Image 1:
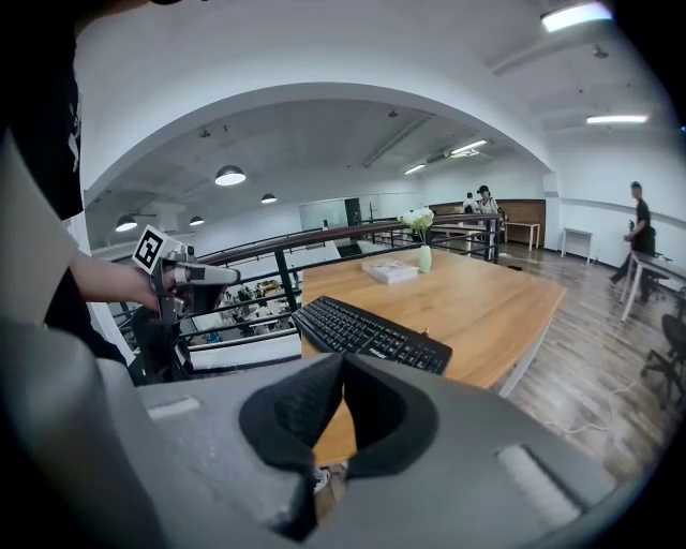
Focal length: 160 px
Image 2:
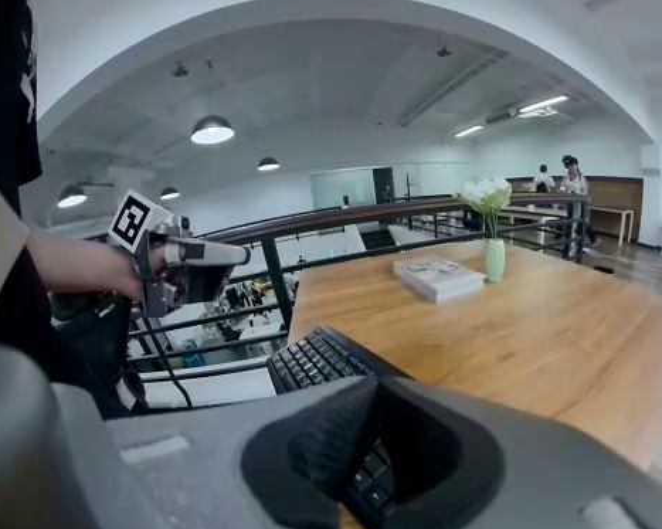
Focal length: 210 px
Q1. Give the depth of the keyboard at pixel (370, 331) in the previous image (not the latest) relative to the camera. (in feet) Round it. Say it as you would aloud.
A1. one foot

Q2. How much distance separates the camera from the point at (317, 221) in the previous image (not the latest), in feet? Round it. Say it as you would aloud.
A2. twenty feet

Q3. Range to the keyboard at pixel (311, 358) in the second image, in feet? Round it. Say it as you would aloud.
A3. one foot

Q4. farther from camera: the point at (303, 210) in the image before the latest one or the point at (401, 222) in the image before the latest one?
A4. the point at (303, 210) in the image before the latest one

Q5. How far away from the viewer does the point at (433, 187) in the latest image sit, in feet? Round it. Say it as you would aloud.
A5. nineteen feet

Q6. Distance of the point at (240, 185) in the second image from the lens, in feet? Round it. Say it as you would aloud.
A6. eighteen feet

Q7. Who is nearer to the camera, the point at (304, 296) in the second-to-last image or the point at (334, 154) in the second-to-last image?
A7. the point at (304, 296) in the second-to-last image

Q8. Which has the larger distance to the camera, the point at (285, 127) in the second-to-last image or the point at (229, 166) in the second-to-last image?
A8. the point at (285, 127) in the second-to-last image

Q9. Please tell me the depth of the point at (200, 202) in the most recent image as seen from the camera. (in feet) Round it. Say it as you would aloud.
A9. eighteen feet

